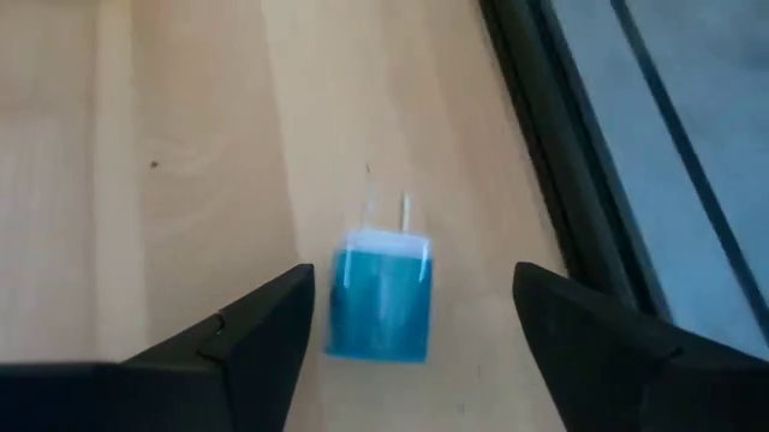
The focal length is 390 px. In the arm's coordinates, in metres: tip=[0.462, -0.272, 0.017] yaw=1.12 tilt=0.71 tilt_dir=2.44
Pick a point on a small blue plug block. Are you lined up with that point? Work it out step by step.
Small blue plug block: at (381, 304)
Going straight down, the gripper lands at: (420, 280)
Gap right in the picture ≈ -0.012 m
Gap up in the picture ≈ -0.007 m
Picture right, in the arm's axes = (cos(yaw), sin(yaw)) = (cos(1.12), sin(1.12)) = (0.436, 0.900)
Picture up, in the arm's axes = (-sin(yaw), cos(yaw)) = (-0.900, 0.436)
Move = gap right × picture right + gap up × picture up = -0.012 × (0.436, 0.900) + (-0.007) × (-0.900, 0.436) = (0.001, -0.014) m
Target = tip + move = (0.462, -0.272) + (0.001, -0.014) = (0.463, -0.286) m
Distance to move = √(0.001² + (-0.014)²) = 0.014 m
Lined up (within 0.02 m)? 0.014 < 0.02, so yes
